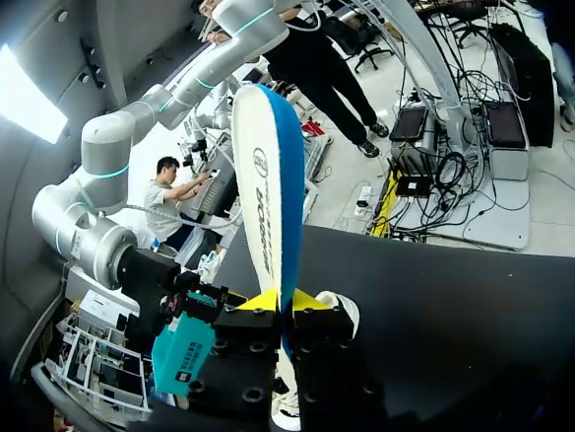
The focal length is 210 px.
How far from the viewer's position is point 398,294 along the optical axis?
10.01 inches

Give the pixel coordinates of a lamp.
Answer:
(8,92)

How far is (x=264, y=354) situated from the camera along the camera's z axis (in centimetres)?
6.5

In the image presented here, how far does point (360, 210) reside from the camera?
4.435 ft

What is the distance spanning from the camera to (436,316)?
0.638 ft

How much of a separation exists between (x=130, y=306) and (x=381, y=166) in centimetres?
476.7

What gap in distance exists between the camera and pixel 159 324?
21.4 cm

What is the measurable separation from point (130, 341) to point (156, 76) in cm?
532.6

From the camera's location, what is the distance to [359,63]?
2447 mm

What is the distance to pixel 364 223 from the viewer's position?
128.7 cm

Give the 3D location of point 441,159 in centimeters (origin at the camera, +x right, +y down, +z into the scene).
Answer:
(83.4, -30.4, 86.9)

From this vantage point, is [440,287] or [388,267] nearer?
[440,287]

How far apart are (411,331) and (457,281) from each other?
90mm

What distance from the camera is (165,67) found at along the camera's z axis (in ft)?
10.88

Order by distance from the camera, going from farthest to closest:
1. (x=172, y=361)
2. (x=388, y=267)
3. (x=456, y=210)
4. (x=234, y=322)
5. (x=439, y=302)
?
1. (x=456, y=210)
2. (x=172, y=361)
3. (x=388, y=267)
4. (x=439, y=302)
5. (x=234, y=322)

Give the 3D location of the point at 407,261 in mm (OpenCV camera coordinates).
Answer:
(178, 68, 268)

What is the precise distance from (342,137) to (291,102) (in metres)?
1.13

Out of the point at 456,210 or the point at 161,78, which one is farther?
the point at 161,78
